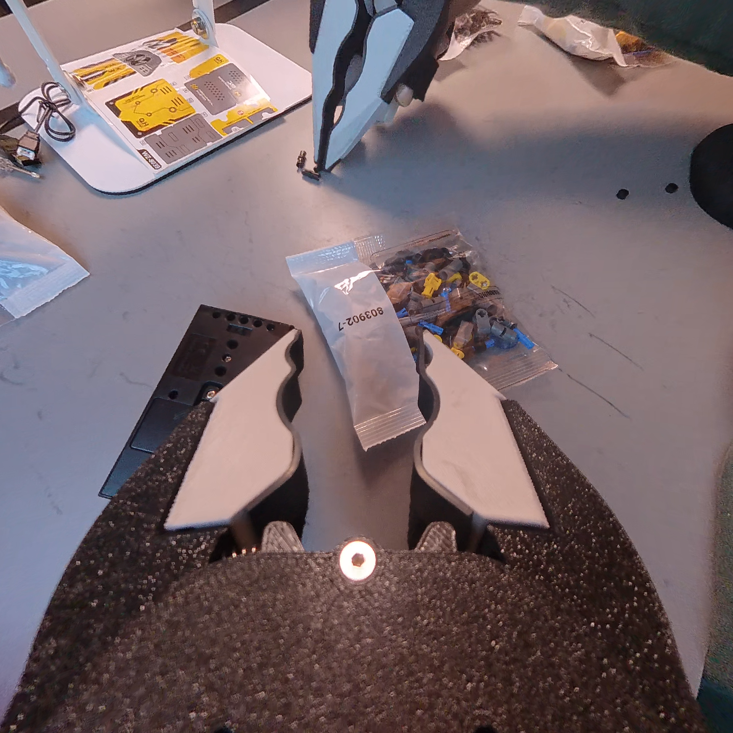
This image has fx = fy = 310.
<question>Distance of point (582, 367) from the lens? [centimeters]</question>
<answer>19.5 cm.</answer>
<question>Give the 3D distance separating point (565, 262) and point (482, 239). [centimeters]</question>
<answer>6.2 cm.</answer>
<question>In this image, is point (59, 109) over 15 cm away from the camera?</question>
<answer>Yes.</answer>
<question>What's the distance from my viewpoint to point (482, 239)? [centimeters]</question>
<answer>23.4 cm.</answer>
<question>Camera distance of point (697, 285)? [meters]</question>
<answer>0.222 m.</answer>
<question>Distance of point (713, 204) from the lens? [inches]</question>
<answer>9.7 in.</answer>
